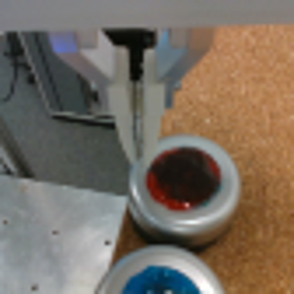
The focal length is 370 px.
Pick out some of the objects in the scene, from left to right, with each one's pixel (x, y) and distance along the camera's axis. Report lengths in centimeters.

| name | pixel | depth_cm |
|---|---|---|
| perforated metal plate | [54, 239] | 68.8 |
| round silver metal container | [197, 225] | 20.1 |
| round silver metal container | [197, 271] | 18.2 |

